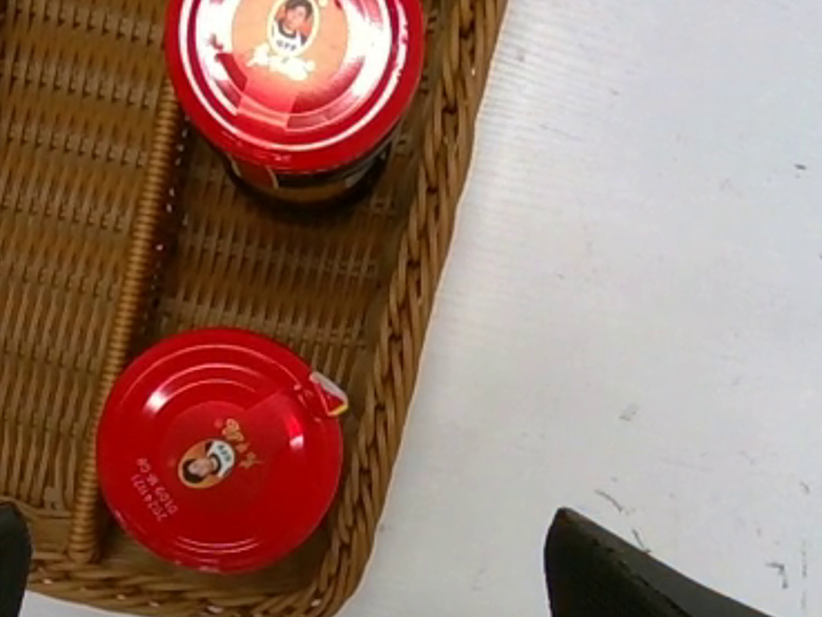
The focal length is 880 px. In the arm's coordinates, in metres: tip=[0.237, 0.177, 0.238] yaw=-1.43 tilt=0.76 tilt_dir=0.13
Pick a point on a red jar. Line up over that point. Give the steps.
Red jar: pixel (292, 34)
Going straight down, the gripper lands at: (296, 455)
Error right in the picture ≈ -0.001 m
Error up in the picture ≈ 0.106 m
Picture right, in the arm's axes = (cos(yaw), sin(yaw)) = (cos(-1.43), sin(-1.43)) = (0.140, -0.990)
Picture up, in the arm's axes = (-sin(yaw), cos(yaw)) = (0.990, 0.140)
Move = error right × picture right + error up × picture up = -0.001 × (0.140, -0.990) + 0.106 × (0.990, 0.140) = (0.105, 0.016) m
Goal = tip + move = (0.237, 0.177) + (0.105, 0.016) = (0.342, 0.193) m
Distance to move = √(0.105² + 0.016²) = 0.106 m
Lined up before the move (within 0.02 m)? 0.106 ≥ 0.02, so no
